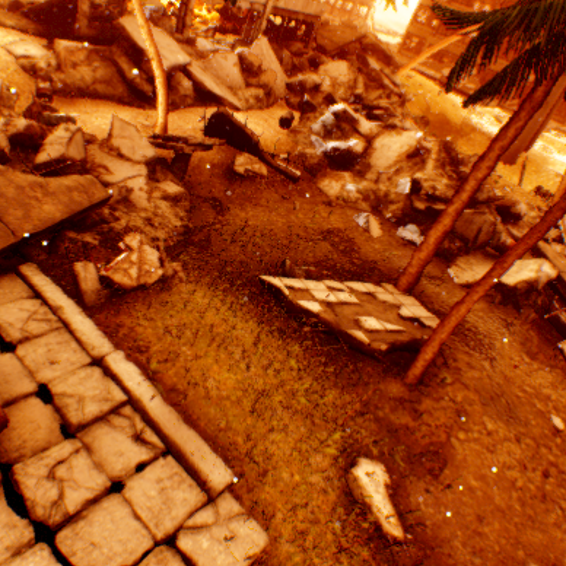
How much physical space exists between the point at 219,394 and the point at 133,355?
4.96ft

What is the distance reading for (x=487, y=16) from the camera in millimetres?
5984

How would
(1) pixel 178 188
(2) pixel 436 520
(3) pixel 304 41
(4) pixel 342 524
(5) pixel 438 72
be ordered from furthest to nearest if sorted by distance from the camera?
(5) pixel 438 72
(3) pixel 304 41
(1) pixel 178 188
(2) pixel 436 520
(4) pixel 342 524

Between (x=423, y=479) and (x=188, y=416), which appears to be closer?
(x=188, y=416)

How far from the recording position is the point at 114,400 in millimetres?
6339

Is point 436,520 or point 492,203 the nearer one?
point 436,520

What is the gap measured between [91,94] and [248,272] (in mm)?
9828

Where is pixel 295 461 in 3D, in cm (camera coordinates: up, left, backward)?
(-251, -16, -682)

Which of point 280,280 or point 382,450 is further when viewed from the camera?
point 280,280

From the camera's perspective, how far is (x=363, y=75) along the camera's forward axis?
24.6 m

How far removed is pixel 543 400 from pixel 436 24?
46.5m

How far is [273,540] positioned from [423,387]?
4902mm

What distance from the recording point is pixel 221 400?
7.24m

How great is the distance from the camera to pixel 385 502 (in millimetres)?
7158

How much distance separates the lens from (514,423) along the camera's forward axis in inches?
400

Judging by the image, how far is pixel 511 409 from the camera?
1050 cm

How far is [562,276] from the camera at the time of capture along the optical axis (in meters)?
14.3

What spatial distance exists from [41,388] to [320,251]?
329 inches

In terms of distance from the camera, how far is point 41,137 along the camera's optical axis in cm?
1006

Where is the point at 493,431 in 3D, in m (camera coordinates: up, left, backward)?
(-2.89, -4.14, -9.63)

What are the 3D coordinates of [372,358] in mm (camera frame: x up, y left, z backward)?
(-1438, -1733, -9327)

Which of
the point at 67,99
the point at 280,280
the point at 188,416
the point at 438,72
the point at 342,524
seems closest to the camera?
the point at 342,524

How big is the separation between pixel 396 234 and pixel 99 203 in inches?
358
